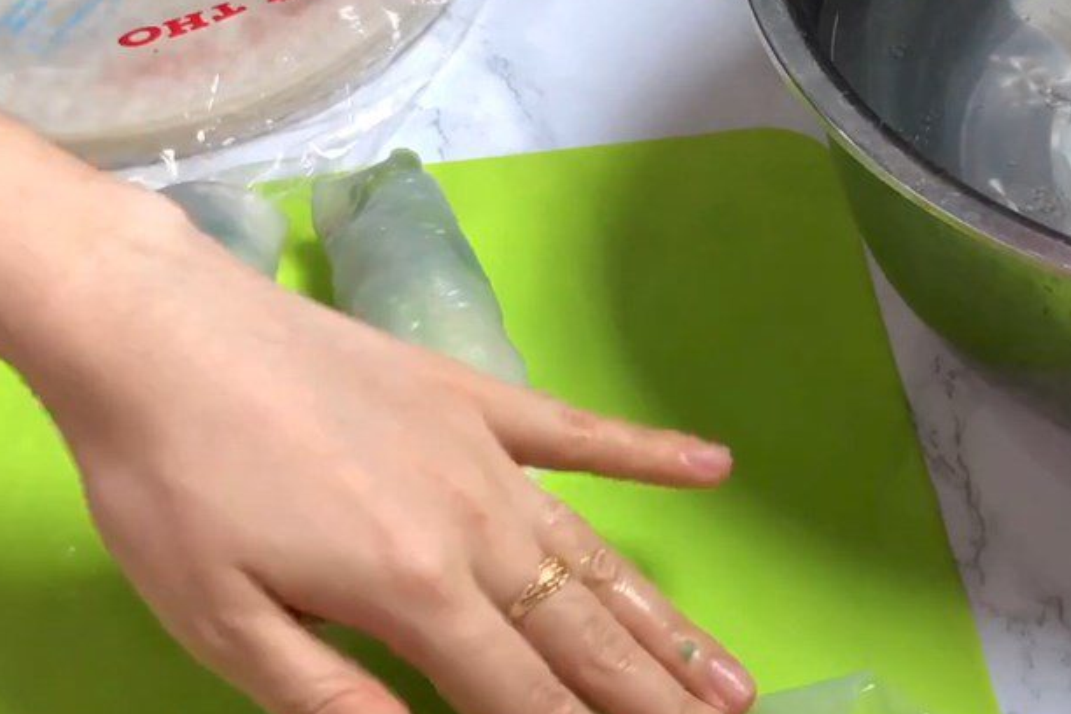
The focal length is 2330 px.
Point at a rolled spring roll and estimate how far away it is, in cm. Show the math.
Pixel: (412, 265)
Edges: (336, 177), (513, 384)
Size in pixels = √((513 − 336)² + (384 − 177)²) = 272 px
Real size ≈ 7.3 cm
Depth = focal length × real size ÷ size in pixels = 2330 × 7.3 ÷ 272 = 62.5 cm
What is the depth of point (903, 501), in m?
0.605
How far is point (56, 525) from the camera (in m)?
0.625
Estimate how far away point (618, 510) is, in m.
0.614
